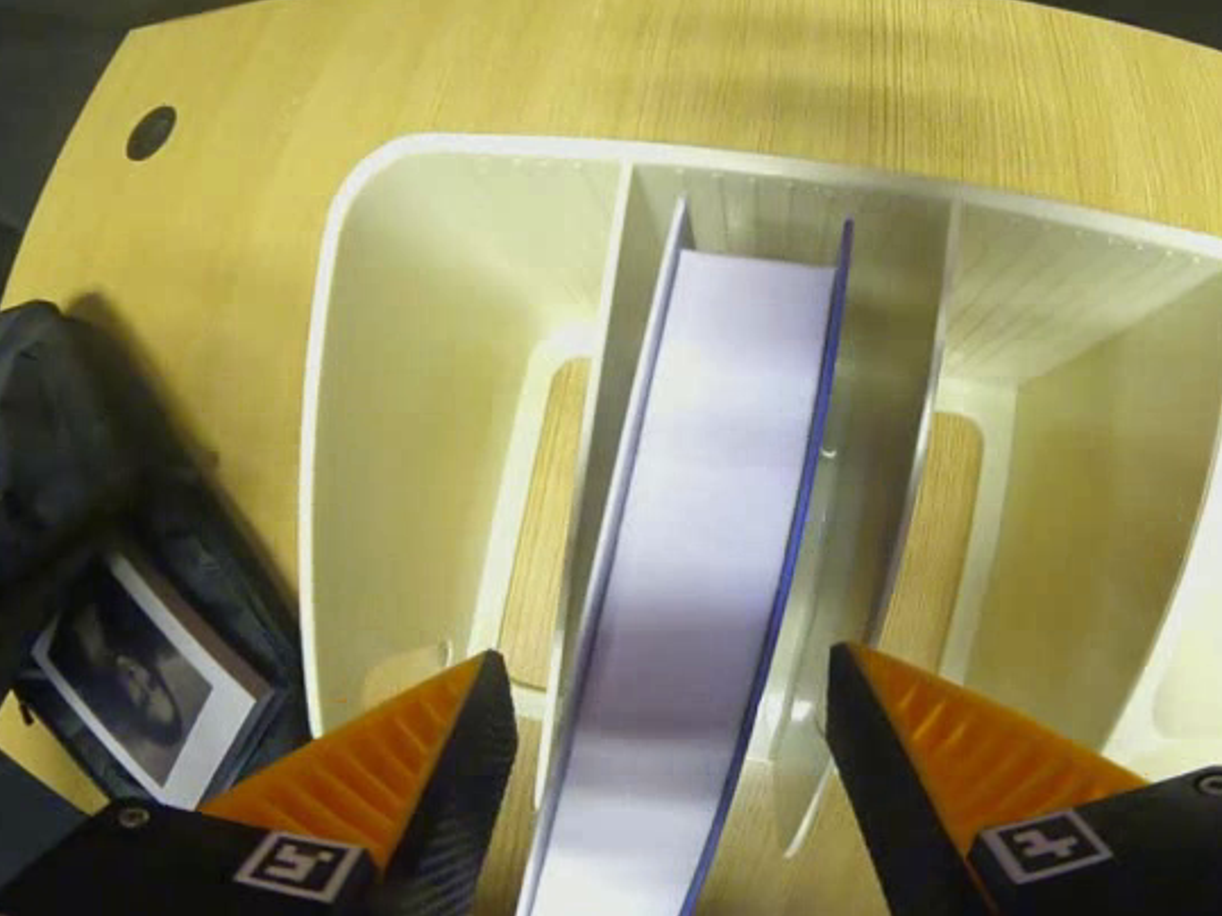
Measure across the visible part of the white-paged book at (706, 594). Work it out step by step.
Physical span ≈ 2.9 cm
Edge pixels: (595, 569), (783, 612)
Apparent span = √((783 - 595)² + (612 - 569)²) = 193 px
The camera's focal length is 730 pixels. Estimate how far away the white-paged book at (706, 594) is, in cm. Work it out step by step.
Depth = focal length · physical span / apparent span = 730 · 2.9 / 193 = 11.0 cm
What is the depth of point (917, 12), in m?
0.354
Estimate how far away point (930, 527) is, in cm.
30.5
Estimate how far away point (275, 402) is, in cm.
38.4
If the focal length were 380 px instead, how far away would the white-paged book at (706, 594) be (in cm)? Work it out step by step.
Depth = focal length · physical span / apparent span = 380 · 2.9 / 193 = 5.7 cm
